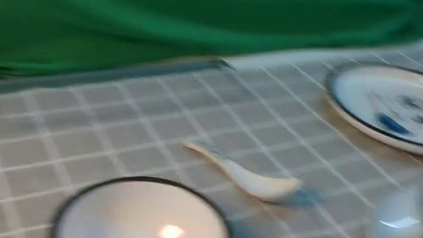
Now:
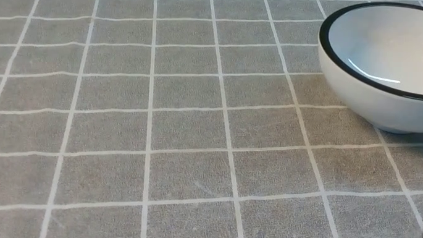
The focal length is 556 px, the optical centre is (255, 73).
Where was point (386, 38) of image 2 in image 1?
[123, 217]
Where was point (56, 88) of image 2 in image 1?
out of view
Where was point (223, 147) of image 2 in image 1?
out of view
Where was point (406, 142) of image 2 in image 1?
out of view
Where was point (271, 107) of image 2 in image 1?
out of view
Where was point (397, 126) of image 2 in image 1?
out of view
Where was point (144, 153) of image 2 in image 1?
out of view
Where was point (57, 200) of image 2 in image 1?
out of view
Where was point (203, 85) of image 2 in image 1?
out of view
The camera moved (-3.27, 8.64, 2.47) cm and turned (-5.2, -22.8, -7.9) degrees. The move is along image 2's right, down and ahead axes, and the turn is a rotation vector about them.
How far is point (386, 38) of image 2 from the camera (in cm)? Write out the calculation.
Match in image 1: (123, 217)
Lens distortion: small
Without the rotation = (123, 217) rotated by (5.2, 22.8, 7.9) degrees = (333, 158)
Shift in y = 158 - 38 = 120 px
Pixels from centre = 158 - 73 = 85 px
Depth = (focal length × move down - pixels from centre × move ahead) / shift = (556 × 8.64 - 85 × 2.47) / 120 = (4803.84 - 209.95) / 120 = 4593.89 / 120 = 38.3 cm
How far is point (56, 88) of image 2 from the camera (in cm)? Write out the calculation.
Match in image 1: out of view, so can't triangulate
Depth by eye ≈ 37.8 cm
